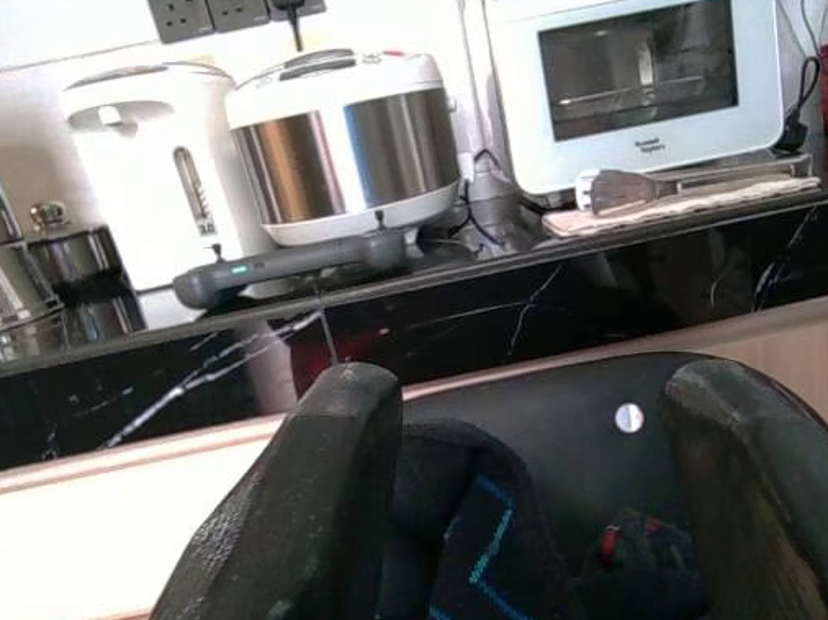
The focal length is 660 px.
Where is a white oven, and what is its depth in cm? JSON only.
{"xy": [637, 64], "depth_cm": 69.3}
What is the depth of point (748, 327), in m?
0.551
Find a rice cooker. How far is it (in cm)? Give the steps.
Position in the image: (346, 144)
Opposite edges: (244, 159), (452, 122)
Size in the image = sqrt((452 - 244)^2 + (159 - 122)^2) = 211 px
Actual size ≈ 21.8 cm
Distance from the camera = focal length * actual size / size in the image = 660 * 21.8 / 211 = 68.2 cm
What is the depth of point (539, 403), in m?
0.438
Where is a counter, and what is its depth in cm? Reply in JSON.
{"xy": [506, 300], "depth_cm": 52.6}
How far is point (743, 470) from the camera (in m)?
0.073
